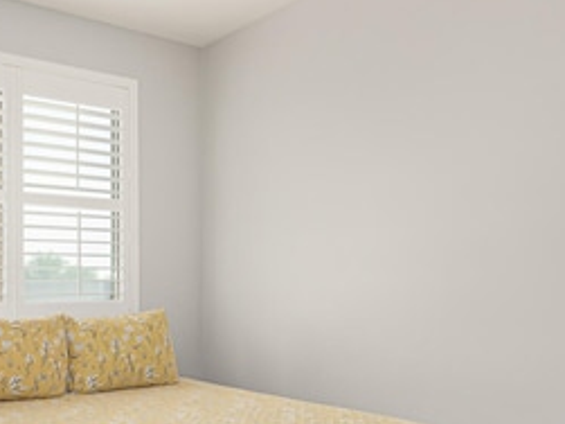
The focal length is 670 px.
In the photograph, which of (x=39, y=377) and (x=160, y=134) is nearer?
(x=39, y=377)

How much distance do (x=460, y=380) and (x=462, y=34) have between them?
159 centimetres

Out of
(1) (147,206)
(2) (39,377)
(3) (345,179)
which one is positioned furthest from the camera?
(1) (147,206)

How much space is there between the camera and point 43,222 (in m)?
3.88

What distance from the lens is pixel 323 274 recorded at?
3.79 m

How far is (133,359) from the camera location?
11.2ft

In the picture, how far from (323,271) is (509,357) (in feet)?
3.86

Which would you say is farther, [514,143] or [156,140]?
[156,140]

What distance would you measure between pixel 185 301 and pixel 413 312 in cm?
180

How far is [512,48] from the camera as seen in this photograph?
3.09 metres

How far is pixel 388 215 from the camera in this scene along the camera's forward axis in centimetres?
349

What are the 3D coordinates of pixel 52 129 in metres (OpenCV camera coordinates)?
(-1.39, -0.48, 3.97)

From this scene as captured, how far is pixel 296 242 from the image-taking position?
3.97m

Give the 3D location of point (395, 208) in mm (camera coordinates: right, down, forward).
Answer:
(555, -1, 3467)

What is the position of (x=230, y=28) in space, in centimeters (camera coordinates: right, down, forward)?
(-36, -117, 450)

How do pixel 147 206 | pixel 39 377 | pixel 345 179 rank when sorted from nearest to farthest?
pixel 39 377
pixel 345 179
pixel 147 206

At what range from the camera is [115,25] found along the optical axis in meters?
4.33

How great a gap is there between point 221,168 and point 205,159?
8.0 inches

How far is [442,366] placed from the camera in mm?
3182

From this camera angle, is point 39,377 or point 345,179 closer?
point 39,377

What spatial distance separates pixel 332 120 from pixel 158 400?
1.81 meters

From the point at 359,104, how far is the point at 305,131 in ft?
1.35

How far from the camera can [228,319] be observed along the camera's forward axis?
14.4 feet
